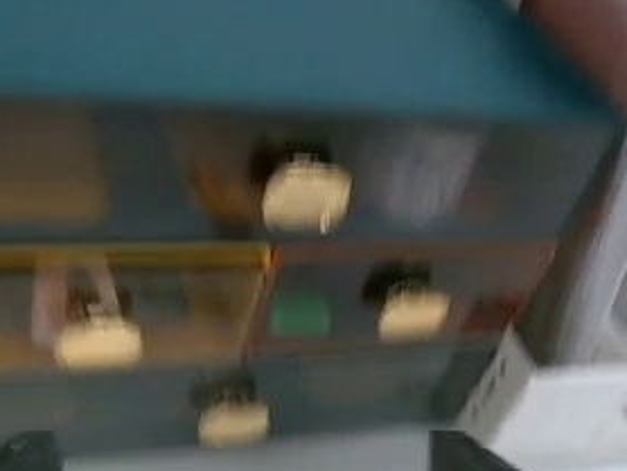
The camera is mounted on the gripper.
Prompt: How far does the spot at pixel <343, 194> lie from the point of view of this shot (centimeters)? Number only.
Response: 38.7

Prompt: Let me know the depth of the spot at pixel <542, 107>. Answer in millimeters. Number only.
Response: 424

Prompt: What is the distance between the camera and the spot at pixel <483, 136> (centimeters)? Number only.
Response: 41.3

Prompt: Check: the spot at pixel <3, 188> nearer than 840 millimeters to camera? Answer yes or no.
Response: Yes

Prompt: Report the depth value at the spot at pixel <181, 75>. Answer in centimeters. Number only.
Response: 36.3

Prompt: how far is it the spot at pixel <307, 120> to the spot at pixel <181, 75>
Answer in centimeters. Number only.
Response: 5.5

